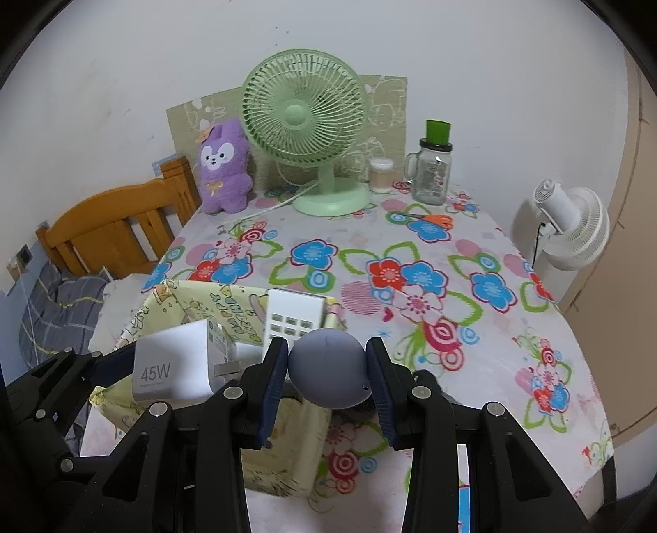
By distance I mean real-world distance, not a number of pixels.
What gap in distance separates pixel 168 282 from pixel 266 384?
21.1 cm

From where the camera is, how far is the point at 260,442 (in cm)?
6.5

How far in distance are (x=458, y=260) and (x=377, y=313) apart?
17.6 centimetres

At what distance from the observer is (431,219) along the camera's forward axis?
0.459m

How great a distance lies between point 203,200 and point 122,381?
0.476m

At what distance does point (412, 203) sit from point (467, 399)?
422mm

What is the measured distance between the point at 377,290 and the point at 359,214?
209mm

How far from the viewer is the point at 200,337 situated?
0.398 ft

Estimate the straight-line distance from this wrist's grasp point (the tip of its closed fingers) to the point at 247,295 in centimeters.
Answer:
11.6

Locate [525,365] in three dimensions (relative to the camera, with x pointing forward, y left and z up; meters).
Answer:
(0.225, -0.243, -0.104)

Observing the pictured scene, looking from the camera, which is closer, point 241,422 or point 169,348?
point 241,422

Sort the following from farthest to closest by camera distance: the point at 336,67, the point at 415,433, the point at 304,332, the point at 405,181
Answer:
1. the point at 405,181
2. the point at 336,67
3. the point at 304,332
4. the point at 415,433

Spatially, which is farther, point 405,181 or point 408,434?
point 405,181

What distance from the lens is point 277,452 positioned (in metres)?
0.169

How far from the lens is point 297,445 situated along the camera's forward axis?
12.6 cm

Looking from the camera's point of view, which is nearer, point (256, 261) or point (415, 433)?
point (415, 433)

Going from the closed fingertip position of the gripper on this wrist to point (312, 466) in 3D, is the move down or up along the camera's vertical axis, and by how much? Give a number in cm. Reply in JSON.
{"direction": "down", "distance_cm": 8.1}

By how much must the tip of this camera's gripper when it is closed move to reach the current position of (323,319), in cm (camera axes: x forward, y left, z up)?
(6.2, 0.3, 0.7)

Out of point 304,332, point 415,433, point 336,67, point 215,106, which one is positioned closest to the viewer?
point 415,433

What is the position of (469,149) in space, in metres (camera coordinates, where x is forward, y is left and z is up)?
(0.532, -0.386, 0.355)

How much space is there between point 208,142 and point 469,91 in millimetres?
647

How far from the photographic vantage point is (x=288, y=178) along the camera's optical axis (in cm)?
60.4

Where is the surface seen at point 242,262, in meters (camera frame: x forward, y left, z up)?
(0.401, 0.139, 0.031)

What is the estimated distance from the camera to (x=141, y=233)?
2.179 feet

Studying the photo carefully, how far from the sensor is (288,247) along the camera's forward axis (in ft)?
1.385

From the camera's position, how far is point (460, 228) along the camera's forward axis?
1.432ft

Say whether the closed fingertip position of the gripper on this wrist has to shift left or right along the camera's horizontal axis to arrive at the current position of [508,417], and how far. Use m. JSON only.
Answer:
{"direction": "right", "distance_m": 0.058}
